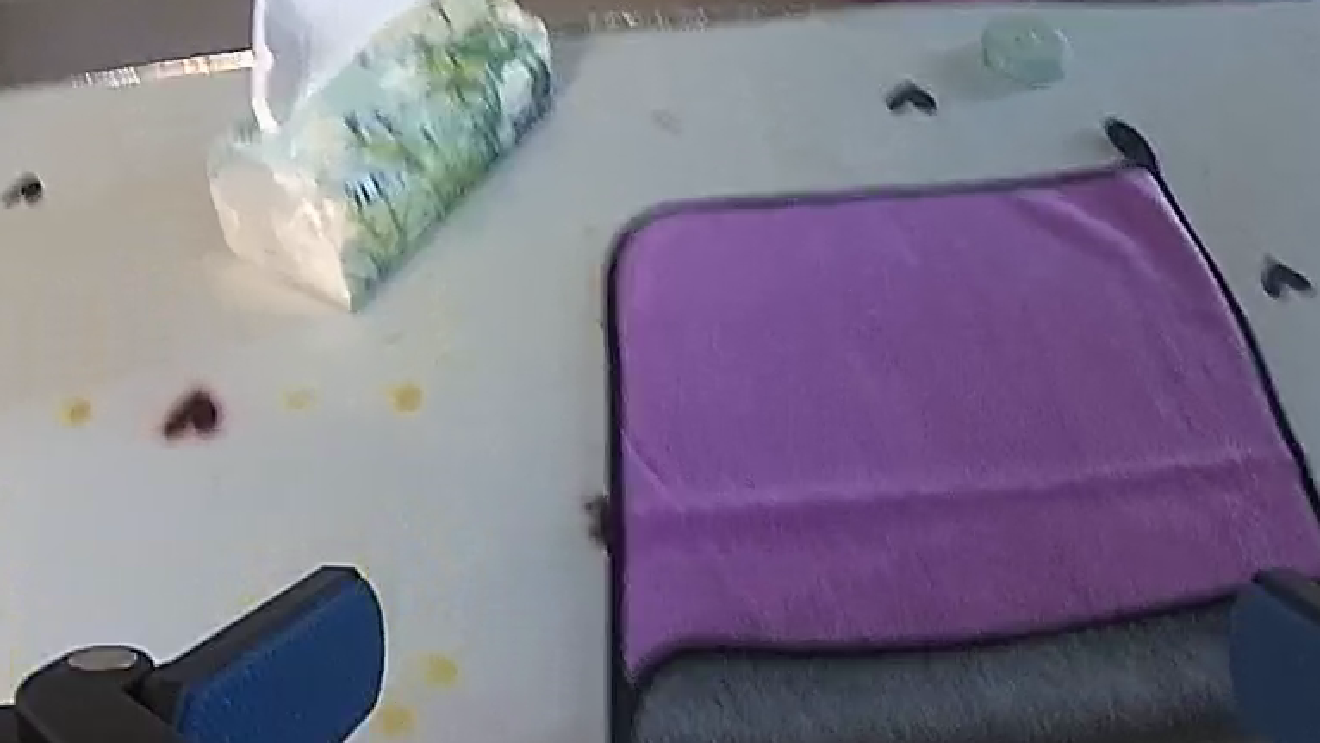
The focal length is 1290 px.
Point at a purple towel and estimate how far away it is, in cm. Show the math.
Position in the image: (929, 419)
Opposite edges: (619, 447), (1259, 378)
Apparent size = √((1259 − 619)² + (447 − 378)²) = 644 px
Actual size ≈ 28.5 cm
Depth = focal length × actual size / apparent size = 1290 × 28.5 / 644 = 57.1 cm
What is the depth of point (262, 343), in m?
0.558
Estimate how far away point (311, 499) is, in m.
0.499
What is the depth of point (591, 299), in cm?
58.7
